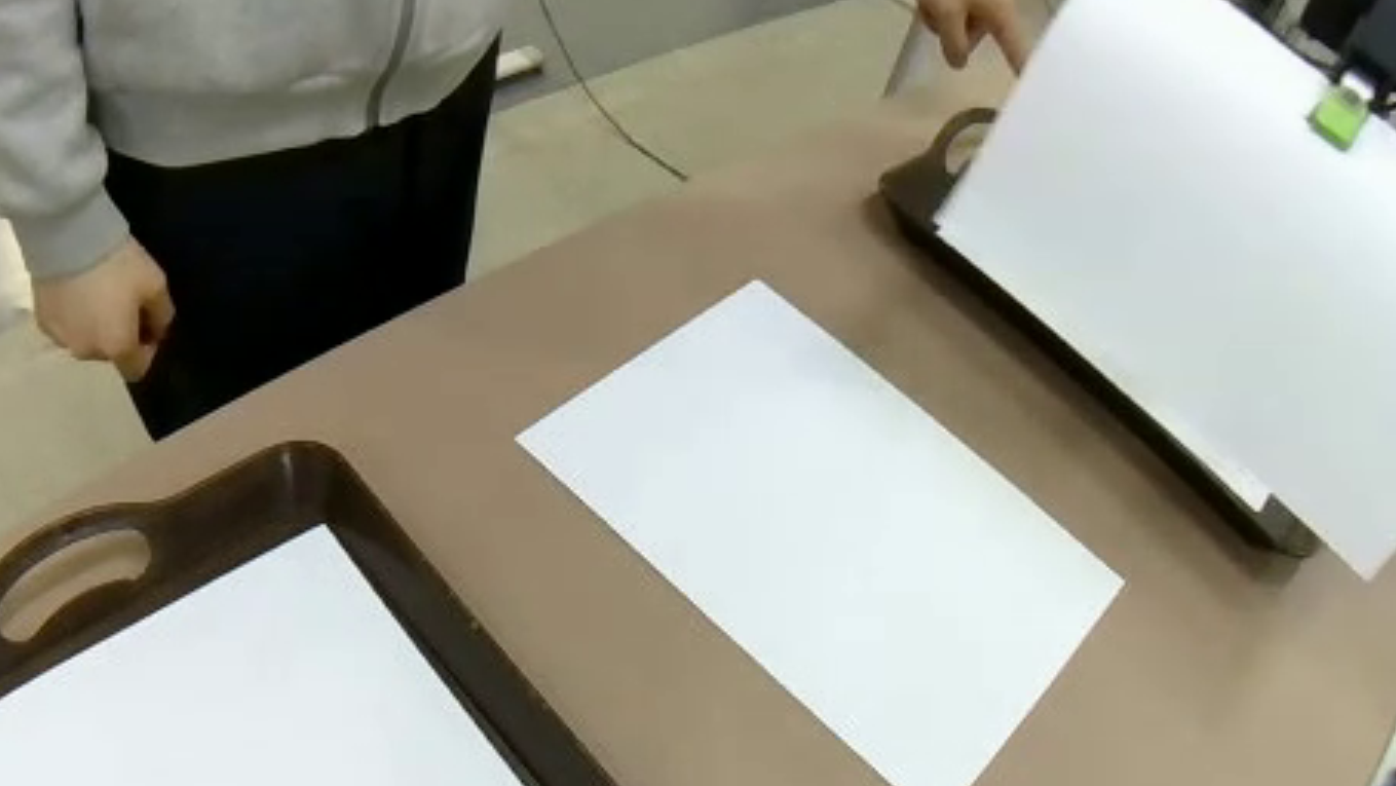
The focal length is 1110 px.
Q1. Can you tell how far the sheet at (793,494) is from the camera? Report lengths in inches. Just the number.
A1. 23.8

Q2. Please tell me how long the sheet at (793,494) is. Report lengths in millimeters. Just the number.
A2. 295

